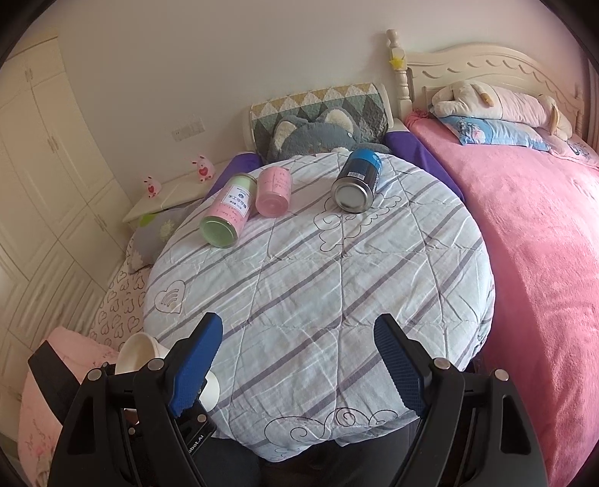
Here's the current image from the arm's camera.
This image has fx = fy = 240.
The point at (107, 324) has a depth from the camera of 91.1 cm.
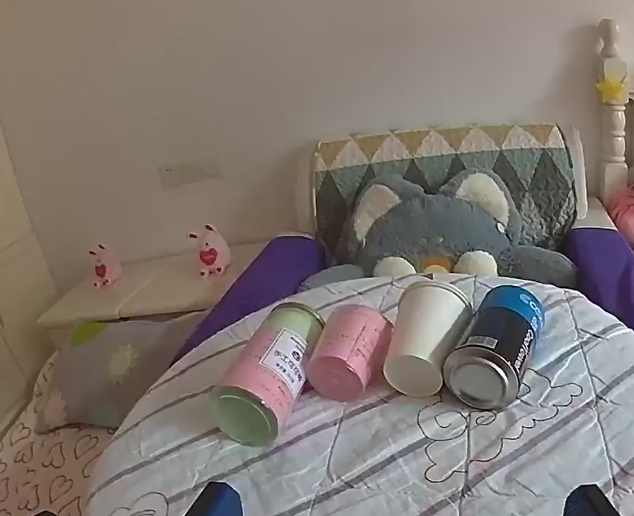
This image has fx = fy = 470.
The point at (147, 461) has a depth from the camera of 38.7 cm.
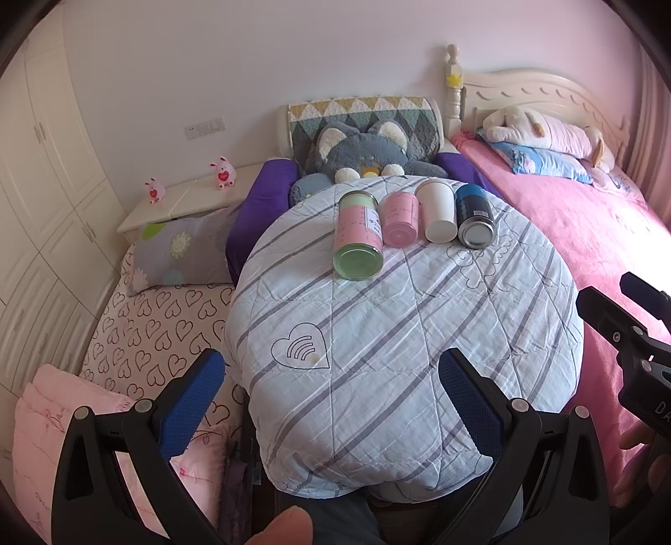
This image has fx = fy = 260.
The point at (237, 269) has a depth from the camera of 73.2 cm.
